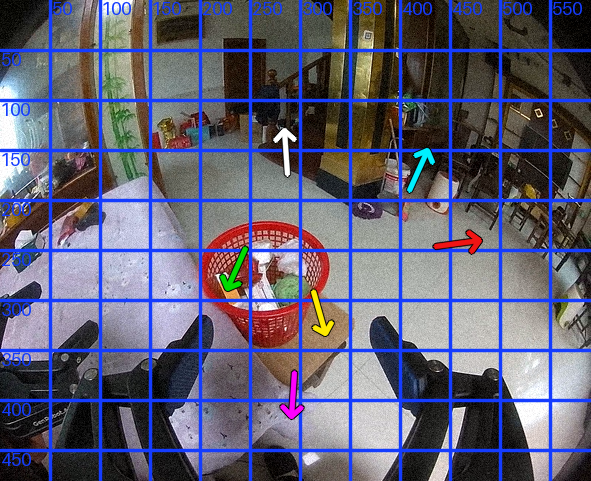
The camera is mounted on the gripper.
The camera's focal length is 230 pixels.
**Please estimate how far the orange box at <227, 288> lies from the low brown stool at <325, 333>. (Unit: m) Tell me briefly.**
Roughly 0.23 meters.

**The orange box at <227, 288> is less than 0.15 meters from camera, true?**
no

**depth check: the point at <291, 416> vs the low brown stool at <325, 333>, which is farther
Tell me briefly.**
Probably the low brown stool at <325, 333>.

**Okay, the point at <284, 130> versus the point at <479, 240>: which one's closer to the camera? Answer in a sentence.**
I'd say the point at <479, 240>.

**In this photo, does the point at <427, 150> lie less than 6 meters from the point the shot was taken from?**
yes

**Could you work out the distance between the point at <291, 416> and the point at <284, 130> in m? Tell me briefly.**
Estimated: 3.32 meters.

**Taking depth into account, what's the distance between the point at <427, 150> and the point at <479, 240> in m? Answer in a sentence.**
It comes to 1.55 meters.

